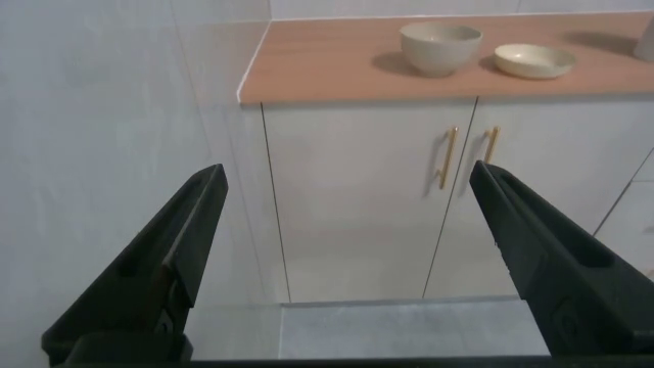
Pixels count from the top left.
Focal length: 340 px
Tell me the distance between the camera and the bowl seen at x=440, y=47. Answer in a sentence. It's 53.5 centimetres away.
Please tell me the depth of pixel x=495, y=297 as seen from the camera. Answer in a sentence. The depth is 107.2 centimetres.
Give me the depth of pixel x=495, y=312. Tell me briefly. Depth: 103.8 centimetres.
How far back from the lens is pixel x=278, y=101? Answer in a sentence. That's 55.7 centimetres.
how far away is pixel x=641, y=83 from the camera in this shot
Tell me briefly. Approximately 57.7 centimetres.
Camera distance of pixel x=261, y=43? Answer in a sentence. The camera is 75.6 centimetres from pixel x=261, y=43.
Camera-to-pixel x=377, y=19 range? Tell me briefly. 100.5 centimetres.
